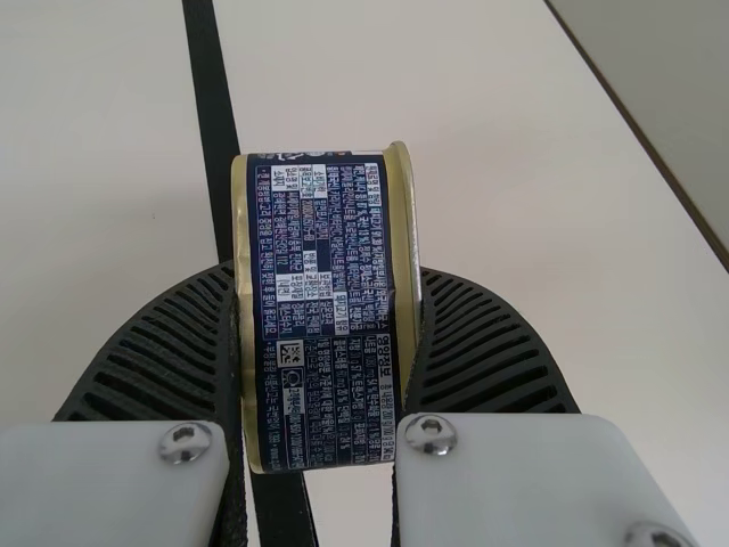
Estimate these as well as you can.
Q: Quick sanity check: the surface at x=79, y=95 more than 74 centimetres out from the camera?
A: No.
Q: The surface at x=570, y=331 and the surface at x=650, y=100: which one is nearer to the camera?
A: Should be the surface at x=570, y=331.
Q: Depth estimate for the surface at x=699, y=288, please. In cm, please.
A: 30.5 centimetres from the camera.
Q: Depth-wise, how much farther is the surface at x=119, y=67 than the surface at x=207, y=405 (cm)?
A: It's 25.5 centimetres deeper.
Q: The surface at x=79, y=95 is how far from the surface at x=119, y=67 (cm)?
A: Straight line: 3.6 centimetres.
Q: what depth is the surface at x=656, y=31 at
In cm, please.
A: Approximately 39.4 centimetres.
